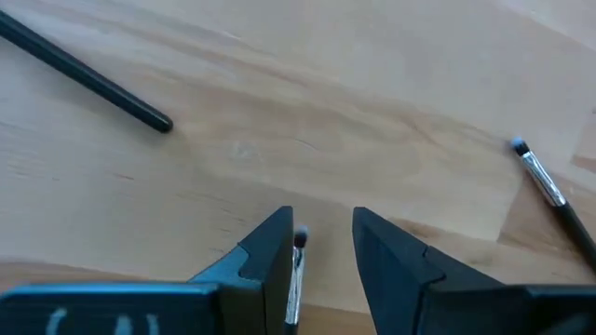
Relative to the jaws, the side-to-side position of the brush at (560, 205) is 103 mm to the right.
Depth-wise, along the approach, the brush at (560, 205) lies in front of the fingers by 21 mm.
